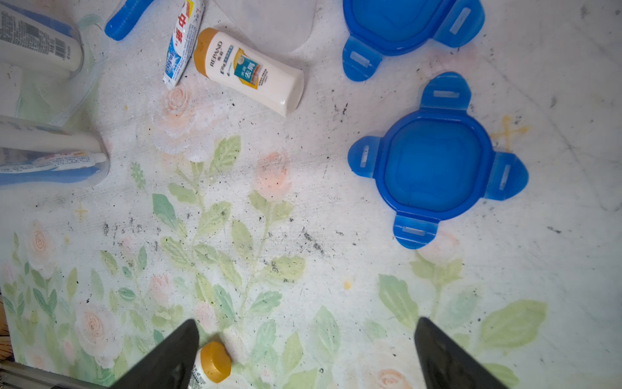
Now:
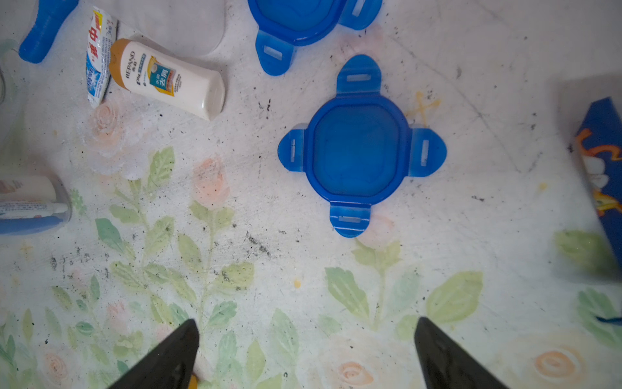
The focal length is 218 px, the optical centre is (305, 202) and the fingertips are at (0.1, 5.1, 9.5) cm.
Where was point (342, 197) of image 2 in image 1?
[409, 209]
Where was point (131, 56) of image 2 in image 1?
[218, 46]
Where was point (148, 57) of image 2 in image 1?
[236, 49]
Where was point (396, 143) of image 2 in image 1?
[476, 163]
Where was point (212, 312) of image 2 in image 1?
[255, 299]
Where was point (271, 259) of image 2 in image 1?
[324, 258]
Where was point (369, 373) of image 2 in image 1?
[409, 383]
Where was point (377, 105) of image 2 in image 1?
[461, 123]
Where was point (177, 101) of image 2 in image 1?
[256, 94]
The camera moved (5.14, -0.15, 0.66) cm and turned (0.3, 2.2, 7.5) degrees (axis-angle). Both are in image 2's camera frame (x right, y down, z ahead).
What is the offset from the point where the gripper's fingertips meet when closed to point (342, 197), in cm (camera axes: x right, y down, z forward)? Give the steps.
Same point in image 1: (409, 209)
Lens distortion: small
With the camera's turn undone = (409, 209) rotated by (-0.3, -2.2, -7.5) degrees = (399, 197)
Shift in x = 399 - 342 = 57 px
Pixels from centre = 399 - 305 = 94 px
Depth = (focal length * move right - pixels from centre * move ahead) / shift = (218 * 5.14 - 94 * 0.66) / 57 = (1120.52 - 62.04) / 57 = 1058.48 / 57 = 18.6 cm
Right of the camera = (x - centre x) * depth / focal length = (342 - 305) * 18.6 / 218 = 3.2 cm
Down from the camera = (y - centre y) * depth / focal length = (197 - 202) * 18.6 / 218 = -0.4 cm
Offset = (right, down, depth) - fingertips = (3.2, -0.4, 18.6) - (0.1, 5.1, 9.5) = (3.1, -5.5, 9.1) cm
Between the fingers? no
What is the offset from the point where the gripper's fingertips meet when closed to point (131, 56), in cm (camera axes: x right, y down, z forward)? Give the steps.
Same point in image 1: (218, 46)
Lens distortion: small
With the camera's turn undone = (218, 46) rotated by (-0.3, -2.2, -7.5) degrees = (189, 58)
Shift in x = 189 - 131 = 58 px
Pixels from centre = 189 - 305 = -116 px
Depth = (focal length * move right - pixels from centre * move ahead) / shift = (218 * 5.14 - (-116) * 0.66) / 58 = (1120.52 - (-76.56)) / 58 = 1197.08 / 58 = 20.6 cm
Right of the camera ~ -16.4 cm
Down from the camera ~ -12.9 cm
Offset = (right, down, depth) - fingertips = (-16.4, -12.9, 20.6) - (0.1, 5.1, 9.5) = (-16.5, -18.0, 11.1) cm
Between the fingers? no
